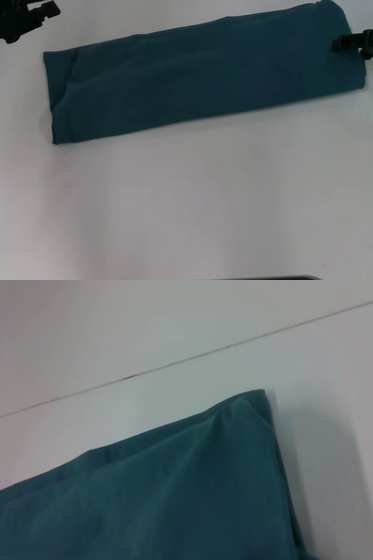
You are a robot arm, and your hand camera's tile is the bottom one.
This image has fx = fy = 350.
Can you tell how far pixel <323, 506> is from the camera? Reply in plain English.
23.2 centimeters.
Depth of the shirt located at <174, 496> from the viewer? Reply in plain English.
The camera is 26.9 centimeters from the shirt located at <174, 496>.
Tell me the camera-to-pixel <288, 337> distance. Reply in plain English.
Maybe 31.7 centimeters.
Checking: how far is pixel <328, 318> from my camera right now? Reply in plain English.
Maybe 30.8 centimeters.
